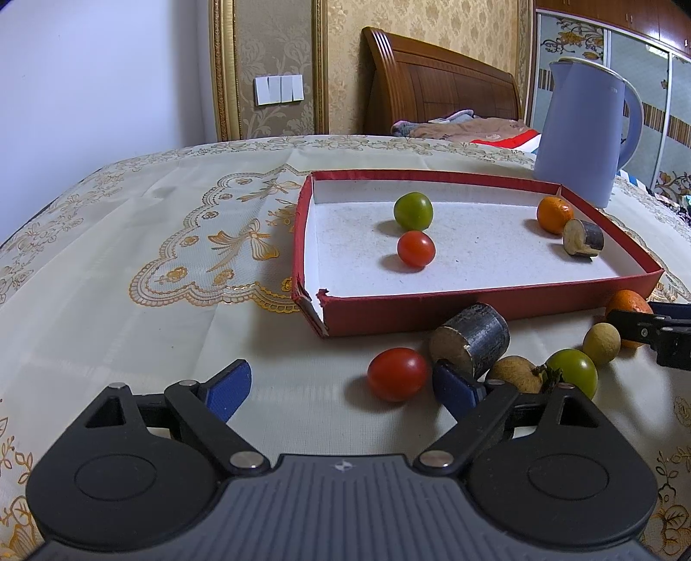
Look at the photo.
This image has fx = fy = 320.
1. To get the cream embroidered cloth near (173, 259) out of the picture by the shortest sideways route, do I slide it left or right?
left
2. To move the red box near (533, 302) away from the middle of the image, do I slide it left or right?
right
